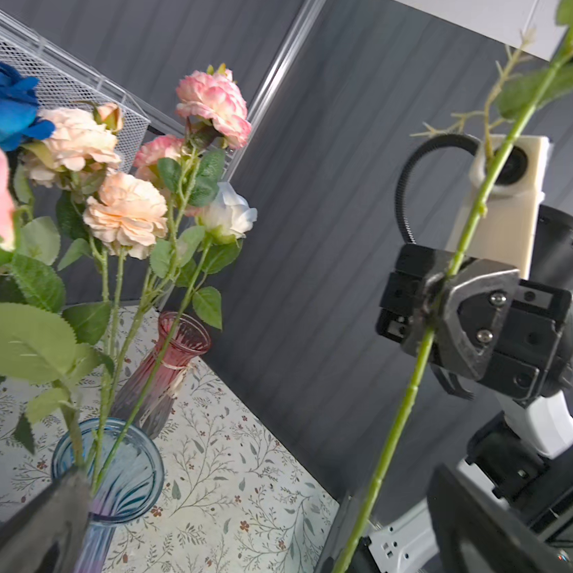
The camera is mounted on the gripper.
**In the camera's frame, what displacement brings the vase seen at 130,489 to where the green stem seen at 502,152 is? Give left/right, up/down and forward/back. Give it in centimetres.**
Right: 25.1 centimetres, up: 25.0 centimetres, back: 15.8 centimetres.

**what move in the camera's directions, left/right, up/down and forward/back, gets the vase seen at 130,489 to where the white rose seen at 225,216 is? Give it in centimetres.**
Right: 8.9 centimetres, up: 25.6 centimetres, forward: 4.0 centimetres.

